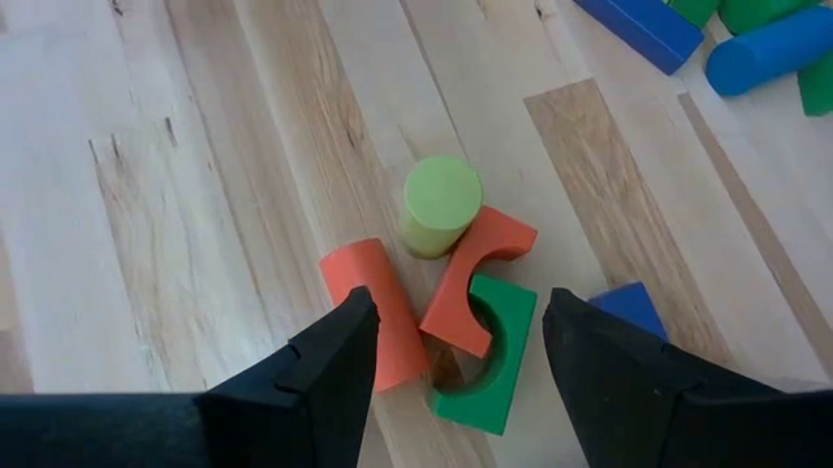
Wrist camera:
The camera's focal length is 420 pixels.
Were the photo printed and hung upside down on a wall, which of the green arch at <501, 358> or the upright yellow-green cylinder at <436, 202> would be seen nearer the floor?
the upright yellow-green cylinder
In top-left-origin pixel coordinates, is the y of the upright yellow-green cylinder at <436, 202> minus the y of the green arch at <501, 358> negative or positive?
negative
